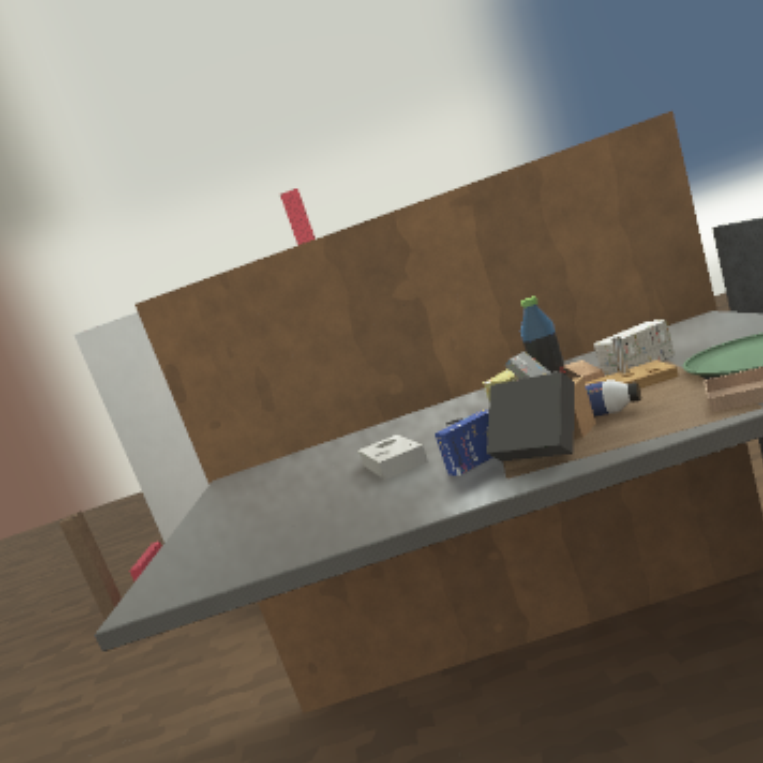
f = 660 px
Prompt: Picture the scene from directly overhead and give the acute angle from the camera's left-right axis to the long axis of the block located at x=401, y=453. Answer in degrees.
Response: 73

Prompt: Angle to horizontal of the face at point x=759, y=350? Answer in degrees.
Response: 1

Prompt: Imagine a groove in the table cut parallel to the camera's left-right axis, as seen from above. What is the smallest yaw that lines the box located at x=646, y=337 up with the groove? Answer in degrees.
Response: 20

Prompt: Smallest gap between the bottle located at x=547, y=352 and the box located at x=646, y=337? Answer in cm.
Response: 6.6

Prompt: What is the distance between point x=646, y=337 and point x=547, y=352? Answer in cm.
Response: 18.1

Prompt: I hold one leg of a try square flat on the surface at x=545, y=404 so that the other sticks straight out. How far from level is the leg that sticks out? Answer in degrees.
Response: 39

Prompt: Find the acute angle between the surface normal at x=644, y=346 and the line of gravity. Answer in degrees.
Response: 90

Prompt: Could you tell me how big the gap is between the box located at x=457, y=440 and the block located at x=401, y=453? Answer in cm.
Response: 10.6

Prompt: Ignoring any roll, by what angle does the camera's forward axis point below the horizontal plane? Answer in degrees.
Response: 8

